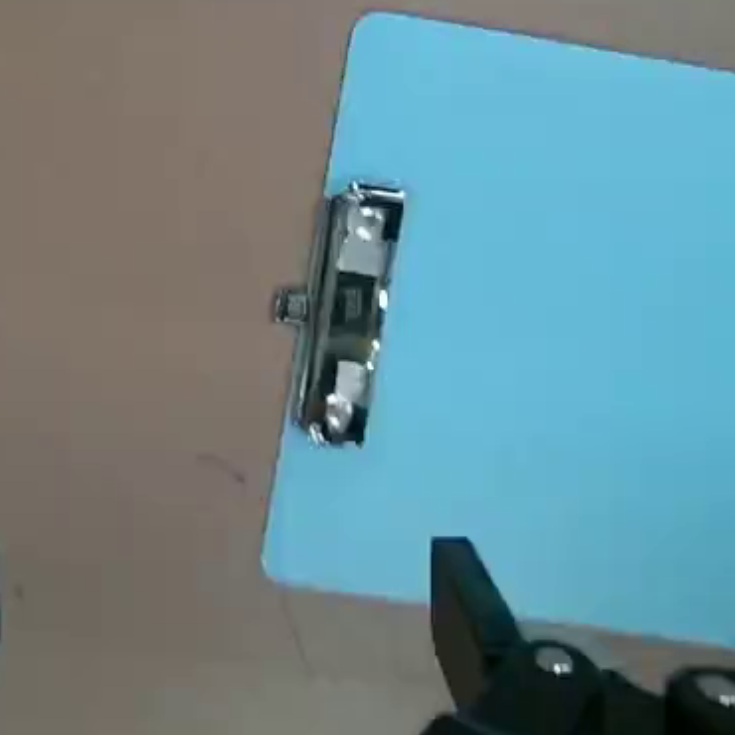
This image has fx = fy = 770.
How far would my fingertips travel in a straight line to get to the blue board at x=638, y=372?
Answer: The straight-line distance between the gripper tips and the blue board is 8.1 inches.
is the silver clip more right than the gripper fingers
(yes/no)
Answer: Yes.
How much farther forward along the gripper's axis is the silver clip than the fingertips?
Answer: Depth-wise, along the approach, the silver clip lies in front of the fingers by 5.2 inches.
